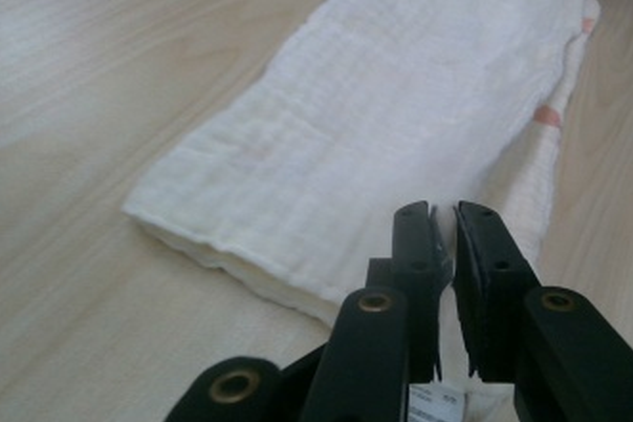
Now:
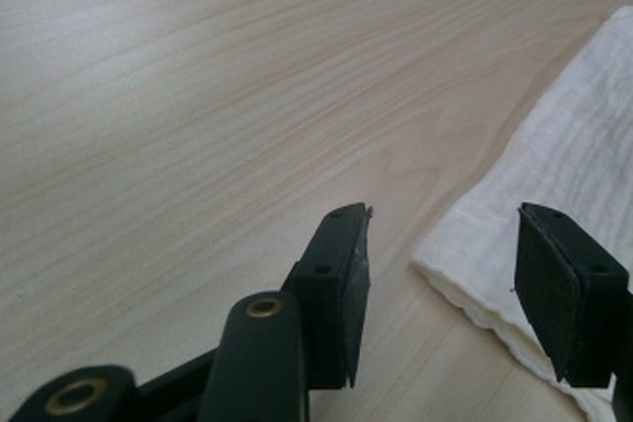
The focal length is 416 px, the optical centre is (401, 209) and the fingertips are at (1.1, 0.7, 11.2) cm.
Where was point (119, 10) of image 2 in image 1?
out of view
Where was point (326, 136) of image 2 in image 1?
[117, 30]
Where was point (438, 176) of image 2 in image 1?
[239, 55]
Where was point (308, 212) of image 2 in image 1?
[90, 97]
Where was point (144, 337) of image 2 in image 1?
out of view
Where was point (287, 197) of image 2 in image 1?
[69, 85]
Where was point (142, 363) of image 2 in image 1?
out of view
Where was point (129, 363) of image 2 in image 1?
out of view
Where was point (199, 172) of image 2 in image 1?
out of view
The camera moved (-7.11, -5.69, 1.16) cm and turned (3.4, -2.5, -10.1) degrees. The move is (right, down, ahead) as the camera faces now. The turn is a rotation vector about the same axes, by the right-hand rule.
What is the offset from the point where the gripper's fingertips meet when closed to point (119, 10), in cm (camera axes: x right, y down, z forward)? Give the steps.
Match in image 1: out of view, so can't triangulate
Depth ~ 18.9 cm
Right of the camera ~ -13.0 cm
Down from the camera ~ -9.2 cm
Offset = (right, down, depth) - fingertips = (-13.0, -9.2, 18.9) - (1.1, 0.7, 11.2) = (-14.1, -9.9, 7.7) cm
Between the fingers? no
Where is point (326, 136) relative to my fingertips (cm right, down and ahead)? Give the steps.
Match in image 1: (117, 30)
Lens distortion: small
Without the rotation = (117, 30) rotated by (-3.4, 2.5, 10.1) degrees = (181, 20)
Shift in x = 181 - 326 = -145 px
Pixels from centre = 181 - 401 = -220 px
Depth = (focal length * move right - pixels from centre * move ahead) / shift = (416 * (-7.11) - (-220) * 1.16) / (-145) = (-2957.76 - (-255.2)) / (-145) = -2702.56 / (-145) = 18.6 cm
Right of the camera = (x - centre x) * depth / focal length = (326 - 401) * 18.6 / 416 = -3.4 cm
Down from the camera = (y - centre y) * depth / focal length = (136 - 209) * 18.6 / 416 = -3.3 cm
Offset = (right, down, depth) - fingertips = (-3.4, -3.3, 18.6) - (1.1, 0.7, 11.2) = (-4.5, -4.0, 7.4) cm
Between the fingers? no
